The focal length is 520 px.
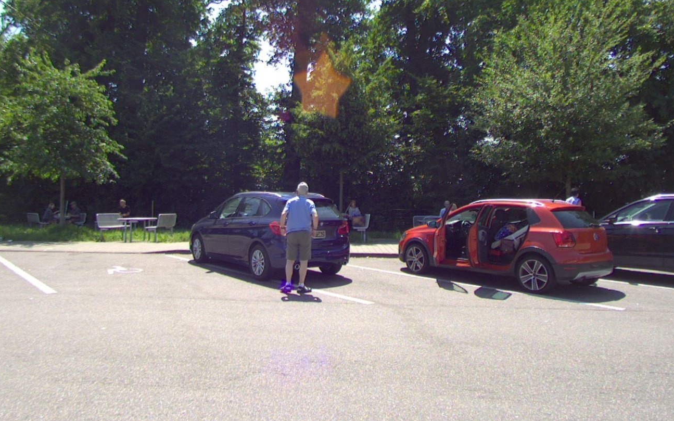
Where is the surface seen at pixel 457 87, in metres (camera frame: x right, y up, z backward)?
(6.07, 6.07, -27.10)

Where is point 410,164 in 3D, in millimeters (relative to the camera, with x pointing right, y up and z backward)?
(3470, 2147, -25442)

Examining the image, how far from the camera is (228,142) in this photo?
89.0 feet

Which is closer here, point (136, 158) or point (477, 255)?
point (477, 255)

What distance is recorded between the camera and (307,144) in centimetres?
1854

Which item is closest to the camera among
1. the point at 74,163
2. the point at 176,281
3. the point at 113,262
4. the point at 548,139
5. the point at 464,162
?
the point at 176,281

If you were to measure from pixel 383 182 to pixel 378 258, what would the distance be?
1323 cm

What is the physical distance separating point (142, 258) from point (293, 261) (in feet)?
17.4

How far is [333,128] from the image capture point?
17599 mm

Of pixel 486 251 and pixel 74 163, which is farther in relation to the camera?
pixel 74 163

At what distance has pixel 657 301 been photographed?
8.09m

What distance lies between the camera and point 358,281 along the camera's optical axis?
9219 millimetres

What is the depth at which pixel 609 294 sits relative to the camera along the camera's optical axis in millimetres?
8572

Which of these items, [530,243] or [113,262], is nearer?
[530,243]

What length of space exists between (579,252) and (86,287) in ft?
25.4

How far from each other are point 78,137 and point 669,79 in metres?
24.9

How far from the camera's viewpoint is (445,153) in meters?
28.1

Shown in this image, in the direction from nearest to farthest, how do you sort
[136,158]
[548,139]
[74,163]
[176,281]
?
[176,281] → [74,163] → [548,139] → [136,158]

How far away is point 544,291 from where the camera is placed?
8671 mm

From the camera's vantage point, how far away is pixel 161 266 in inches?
414

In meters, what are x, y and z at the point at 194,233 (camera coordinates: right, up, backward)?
(-3.27, -0.51, -11.56)

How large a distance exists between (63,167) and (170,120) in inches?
409

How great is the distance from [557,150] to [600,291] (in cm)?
1038
